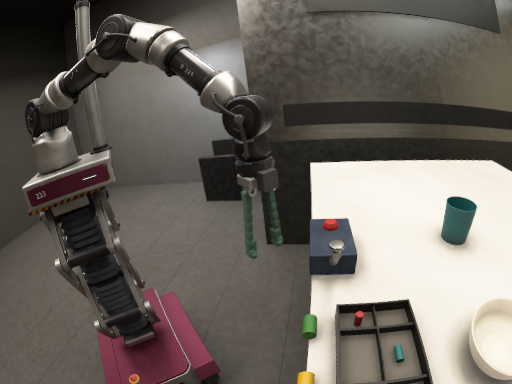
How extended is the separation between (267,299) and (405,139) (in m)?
1.42

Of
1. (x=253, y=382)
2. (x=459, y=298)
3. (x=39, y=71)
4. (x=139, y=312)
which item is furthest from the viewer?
(x=39, y=71)

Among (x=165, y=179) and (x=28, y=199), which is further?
(x=165, y=179)

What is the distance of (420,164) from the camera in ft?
3.11

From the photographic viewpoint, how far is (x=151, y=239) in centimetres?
229.7

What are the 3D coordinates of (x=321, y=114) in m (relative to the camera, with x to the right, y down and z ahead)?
(0.433, -0.512, 1.541)

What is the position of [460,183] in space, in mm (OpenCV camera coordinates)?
(775, -32, 713)

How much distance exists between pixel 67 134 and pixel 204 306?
127.2cm

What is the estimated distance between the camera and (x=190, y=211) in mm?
2814

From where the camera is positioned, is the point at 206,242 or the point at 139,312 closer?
the point at 139,312

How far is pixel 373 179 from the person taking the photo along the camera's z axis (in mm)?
853

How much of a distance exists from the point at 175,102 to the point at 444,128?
3322 mm

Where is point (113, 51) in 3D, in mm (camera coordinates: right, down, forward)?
(-283, -279, 378)

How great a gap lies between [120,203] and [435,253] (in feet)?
12.47

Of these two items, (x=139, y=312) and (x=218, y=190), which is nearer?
(x=139, y=312)

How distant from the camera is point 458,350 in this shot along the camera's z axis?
0.22 metres

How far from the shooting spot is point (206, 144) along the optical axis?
138.35 inches

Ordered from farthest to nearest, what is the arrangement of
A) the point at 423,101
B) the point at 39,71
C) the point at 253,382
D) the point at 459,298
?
the point at 39,71, the point at 423,101, the point at 253,382, the point at 459,298

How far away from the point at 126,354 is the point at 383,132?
195.2cm

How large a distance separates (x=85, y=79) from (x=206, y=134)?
306.3 centimetres

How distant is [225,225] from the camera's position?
95.16 inches

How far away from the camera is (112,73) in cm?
331.2

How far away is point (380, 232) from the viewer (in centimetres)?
54.3
